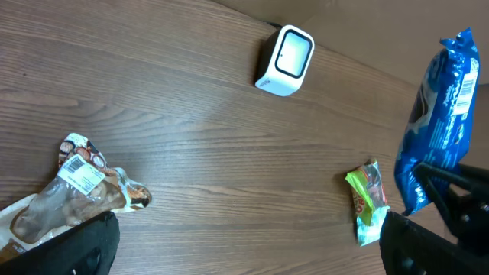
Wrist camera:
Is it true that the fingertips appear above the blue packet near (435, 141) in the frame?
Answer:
No.
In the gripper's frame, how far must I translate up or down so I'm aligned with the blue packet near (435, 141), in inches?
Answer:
Move the gripper 1.6 inches down.
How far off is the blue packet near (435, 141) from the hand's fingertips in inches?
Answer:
The blue packet near (435, 141) is 9.8 inches away.
